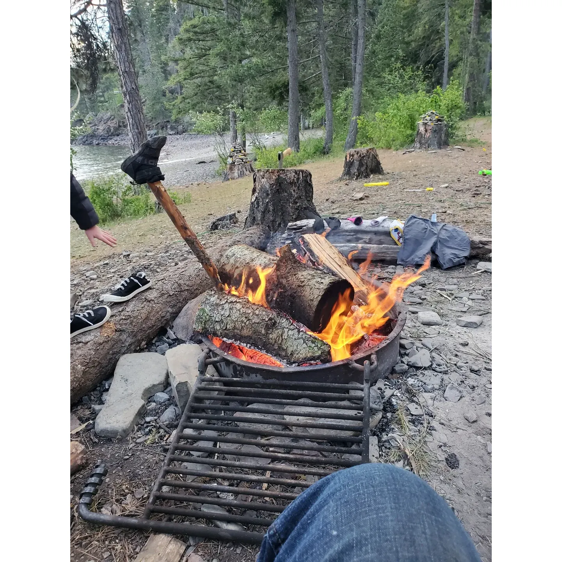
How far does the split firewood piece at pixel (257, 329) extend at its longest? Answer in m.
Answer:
~0.48 meters
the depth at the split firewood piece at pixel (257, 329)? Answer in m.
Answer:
~1.66 meters
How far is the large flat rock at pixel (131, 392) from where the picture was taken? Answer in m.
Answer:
~1.68 meters
